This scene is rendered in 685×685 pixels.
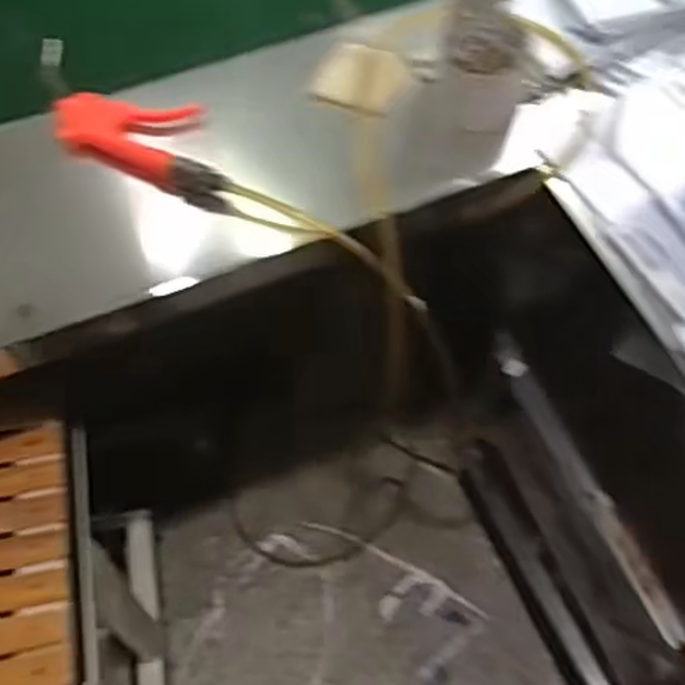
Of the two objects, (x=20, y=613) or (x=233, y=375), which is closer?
(x=20, y=613)

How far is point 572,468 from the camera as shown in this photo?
0.97m

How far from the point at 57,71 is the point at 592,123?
512 millimetres

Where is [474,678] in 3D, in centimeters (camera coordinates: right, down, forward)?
(18.9, 48.1, 126.6)

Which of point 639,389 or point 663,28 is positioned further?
point 639,389

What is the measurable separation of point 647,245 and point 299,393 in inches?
28.67

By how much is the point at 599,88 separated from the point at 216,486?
83.1cm

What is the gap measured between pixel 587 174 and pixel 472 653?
0.78m

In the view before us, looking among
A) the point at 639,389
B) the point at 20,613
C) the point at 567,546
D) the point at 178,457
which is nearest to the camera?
the point at 20,613

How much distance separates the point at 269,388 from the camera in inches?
53.63

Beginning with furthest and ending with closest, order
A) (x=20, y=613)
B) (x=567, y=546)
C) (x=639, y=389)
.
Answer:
(x=567, y=546) > (x=639, y=389) > (x=20, y=613)

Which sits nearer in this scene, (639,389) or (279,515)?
(639,389)

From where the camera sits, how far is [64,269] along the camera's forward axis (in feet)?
2.81

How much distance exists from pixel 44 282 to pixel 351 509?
682mm

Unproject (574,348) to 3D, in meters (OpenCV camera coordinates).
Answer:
(0.275, 0.007, 1.041)

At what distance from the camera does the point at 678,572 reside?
3.078 feet

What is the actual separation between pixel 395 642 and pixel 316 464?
0.939ft

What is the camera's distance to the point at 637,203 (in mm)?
755

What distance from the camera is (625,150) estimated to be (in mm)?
778

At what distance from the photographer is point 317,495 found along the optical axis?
4.507 feet

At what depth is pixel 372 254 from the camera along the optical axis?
764mm

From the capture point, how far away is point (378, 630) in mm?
1277

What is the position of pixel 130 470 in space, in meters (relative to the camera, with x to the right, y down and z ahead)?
(-0.318, 0.191, 1.315)
